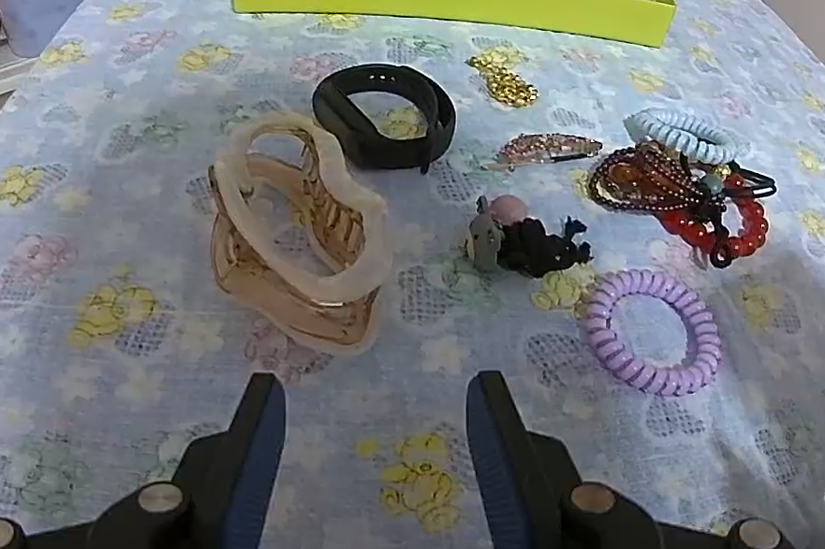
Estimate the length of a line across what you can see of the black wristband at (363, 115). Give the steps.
True size ≈ 6.0 cm
Endpoints: (314, 112), (454, 121)
Apparent size = √((454 - 314)² + (121 - 112)²) = 140 px
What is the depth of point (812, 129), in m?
0.298
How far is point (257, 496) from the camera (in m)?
0.088
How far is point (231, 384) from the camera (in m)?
0.166
